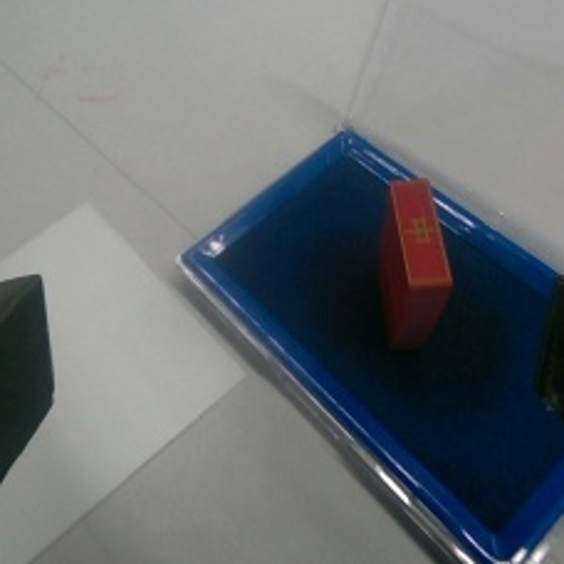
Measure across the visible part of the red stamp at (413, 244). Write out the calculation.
Actual size ≈ 4.6 cm
Edge pixels: (406, 182), (424, 342)
Size in the image = √((424 − 406)² + (342 − 182)²) = 161 px
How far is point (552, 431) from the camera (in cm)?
14.7
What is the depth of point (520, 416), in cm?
15.0
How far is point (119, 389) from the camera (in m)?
0.185
